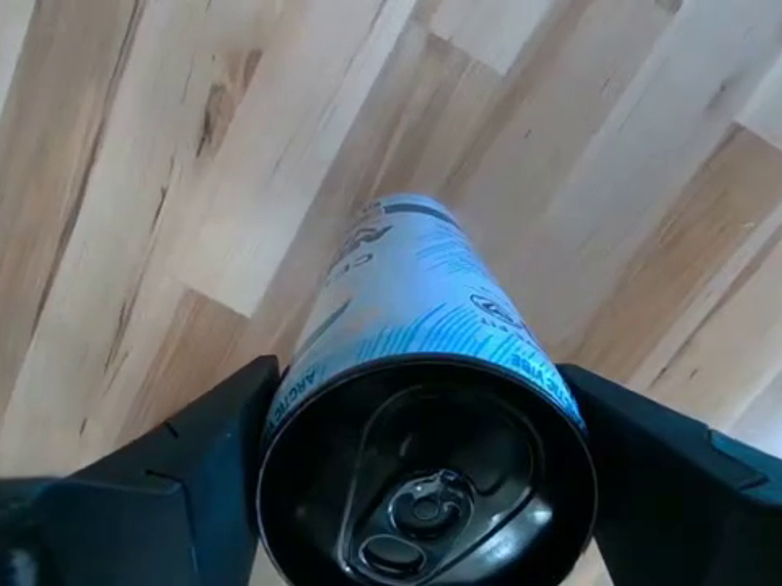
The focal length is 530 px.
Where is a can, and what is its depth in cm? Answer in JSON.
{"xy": [429, 487], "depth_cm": 8.5}
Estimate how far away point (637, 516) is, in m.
0.079
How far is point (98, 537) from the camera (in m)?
0.043
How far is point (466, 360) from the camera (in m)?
0.078
